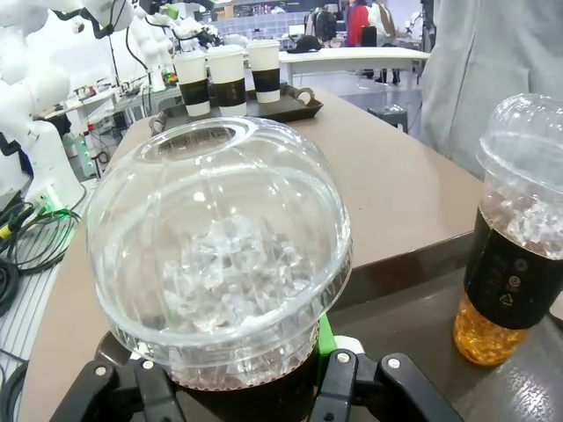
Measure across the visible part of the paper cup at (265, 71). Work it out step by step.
Physical size ~ 6.8 cm
Edges: (252, 71), (279, 71)
Size in the image = 279 - 252 = 27 px
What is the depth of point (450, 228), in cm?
32.1
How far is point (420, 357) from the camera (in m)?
0.200
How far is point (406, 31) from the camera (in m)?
4.524
